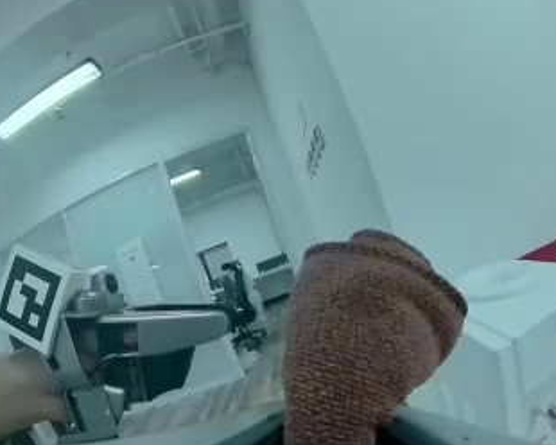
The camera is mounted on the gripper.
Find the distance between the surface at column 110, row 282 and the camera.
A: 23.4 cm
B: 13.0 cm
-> A: 23.4 cm
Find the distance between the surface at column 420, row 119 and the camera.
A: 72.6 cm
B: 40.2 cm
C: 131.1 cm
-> A: 72.6 cm
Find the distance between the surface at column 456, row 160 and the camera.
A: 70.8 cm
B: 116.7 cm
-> A: 70.8 cm
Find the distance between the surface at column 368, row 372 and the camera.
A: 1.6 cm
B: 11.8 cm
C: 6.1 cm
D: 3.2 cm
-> C: 6.1 cm
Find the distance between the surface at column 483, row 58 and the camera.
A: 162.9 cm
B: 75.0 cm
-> B: 75.0 cm
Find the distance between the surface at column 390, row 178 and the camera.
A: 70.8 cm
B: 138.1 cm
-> A: 70.8 cm
